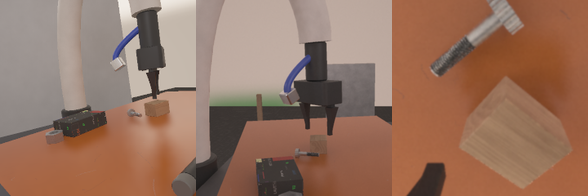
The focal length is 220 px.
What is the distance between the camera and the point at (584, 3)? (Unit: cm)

10.3cm

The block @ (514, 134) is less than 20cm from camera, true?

yep

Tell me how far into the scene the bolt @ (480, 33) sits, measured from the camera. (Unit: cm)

9.8cm

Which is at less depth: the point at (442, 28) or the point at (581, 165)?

the point at (442, 28)

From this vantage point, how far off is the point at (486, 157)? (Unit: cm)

10.8cm

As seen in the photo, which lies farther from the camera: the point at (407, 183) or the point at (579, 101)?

the point at (407, 183)

